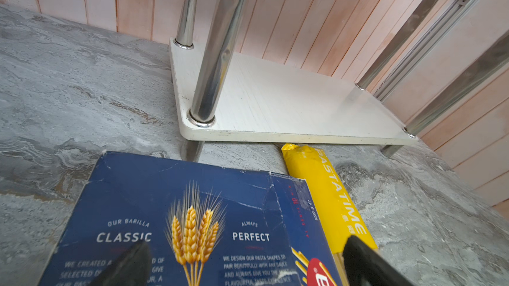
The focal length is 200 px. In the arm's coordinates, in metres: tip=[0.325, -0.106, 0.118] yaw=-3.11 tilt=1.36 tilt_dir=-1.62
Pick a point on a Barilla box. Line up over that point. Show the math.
Barilla box: at (199, 213)
Where the gripper would land: (227, 271)
Error right in the image ~ -0.022 m
Error up in the image ~ 0.031 m
Image right, in the arm's axes = (cos(yaw), sin(yaw)) = (cos(-3.11), sin(-3.11)) = (-1.000, -0.032)
Image up, in the arm's axes = (-sin(yaw), cos(yaw)) = (0.032, -1.000)
Move = error right * image right + error up * image up = -0.022 * (-1.000, -0.032) + 0.031 * (0.032, -1.000) = (0.023, -0.030) m
New position = tip + move = (0.325, -0.106) + (0.023, -0.030) = (0.348, -0.136) m
Length of the move = sqrt(0.023**2 + (-0.030)**2) = 0.038 m
Lined up already (within 0.02 m)? 0.038 >= 0.02, so no
